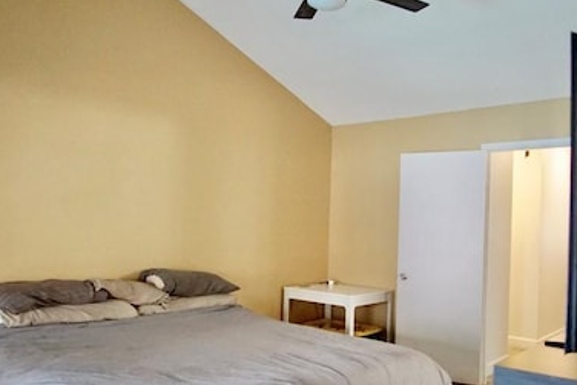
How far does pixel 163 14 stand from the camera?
417 cm

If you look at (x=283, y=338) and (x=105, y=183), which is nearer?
(x=283, y=338)

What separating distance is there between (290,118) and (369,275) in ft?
5.49

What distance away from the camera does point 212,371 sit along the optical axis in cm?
237

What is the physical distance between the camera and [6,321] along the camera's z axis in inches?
117

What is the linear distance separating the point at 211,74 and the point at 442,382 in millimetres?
2971

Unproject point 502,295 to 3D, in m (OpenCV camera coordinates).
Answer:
(1.88, 0.90, 4.55)

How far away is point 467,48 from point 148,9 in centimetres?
231

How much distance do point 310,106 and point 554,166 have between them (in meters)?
2.67

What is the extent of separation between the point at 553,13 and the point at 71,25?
3034 mm

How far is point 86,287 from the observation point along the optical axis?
3.37 meters

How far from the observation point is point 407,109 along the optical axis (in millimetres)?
4816

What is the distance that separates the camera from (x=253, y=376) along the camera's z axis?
2.31m

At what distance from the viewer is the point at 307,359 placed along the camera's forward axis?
2607 mm

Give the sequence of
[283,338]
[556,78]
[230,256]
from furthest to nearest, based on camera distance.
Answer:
[230,256], [556,78], [283,338]

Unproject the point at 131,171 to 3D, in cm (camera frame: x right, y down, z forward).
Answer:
(-113, -15, 394)

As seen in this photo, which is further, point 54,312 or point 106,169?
point 106,169

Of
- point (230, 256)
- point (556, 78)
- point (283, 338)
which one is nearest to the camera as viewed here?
point (283, 338)

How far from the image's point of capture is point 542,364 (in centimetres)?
116

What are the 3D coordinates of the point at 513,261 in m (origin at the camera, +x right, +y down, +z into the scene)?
(2.37, 0.73, 5.47)

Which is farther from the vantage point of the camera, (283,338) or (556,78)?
(556,78)

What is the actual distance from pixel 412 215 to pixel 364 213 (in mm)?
683

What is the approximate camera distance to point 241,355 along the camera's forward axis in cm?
268
